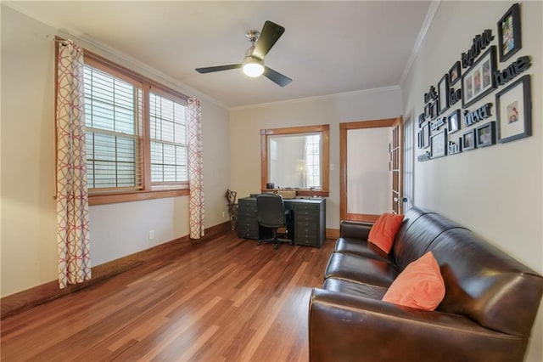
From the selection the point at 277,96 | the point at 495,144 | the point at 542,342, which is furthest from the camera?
the point at 277,96

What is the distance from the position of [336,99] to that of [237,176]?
2.56 metres

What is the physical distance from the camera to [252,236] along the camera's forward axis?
4137 mm

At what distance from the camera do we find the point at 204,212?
13.0 feet

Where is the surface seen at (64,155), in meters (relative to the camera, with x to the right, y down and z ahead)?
(-1.97, -0.25, 2.13)

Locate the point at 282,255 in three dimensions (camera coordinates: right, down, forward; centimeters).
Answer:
(17, 112, 337)

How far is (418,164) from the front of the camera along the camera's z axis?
2.63m

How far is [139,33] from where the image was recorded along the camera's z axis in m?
2.37

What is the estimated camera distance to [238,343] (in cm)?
158

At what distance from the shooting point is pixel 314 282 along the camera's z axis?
2.50 m

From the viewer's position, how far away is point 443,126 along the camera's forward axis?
1847mm

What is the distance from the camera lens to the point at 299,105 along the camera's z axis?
14.7ft

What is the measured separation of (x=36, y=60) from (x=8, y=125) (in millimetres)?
667

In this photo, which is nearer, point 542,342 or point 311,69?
point 542,342

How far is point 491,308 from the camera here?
83cm

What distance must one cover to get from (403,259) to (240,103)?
4036mm

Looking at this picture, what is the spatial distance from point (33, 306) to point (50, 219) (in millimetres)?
771

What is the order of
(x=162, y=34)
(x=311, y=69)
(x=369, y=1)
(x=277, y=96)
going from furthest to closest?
(x=277, y=96)
(x=311, y=69)
(x=162, y=34)
(x=369, y=1)

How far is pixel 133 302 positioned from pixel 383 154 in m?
5.76

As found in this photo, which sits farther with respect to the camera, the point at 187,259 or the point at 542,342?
the point at 187,259

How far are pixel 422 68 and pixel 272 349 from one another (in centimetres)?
307

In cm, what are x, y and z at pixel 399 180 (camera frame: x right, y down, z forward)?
(185, -1, 324)

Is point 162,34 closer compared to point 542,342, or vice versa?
point 542,342
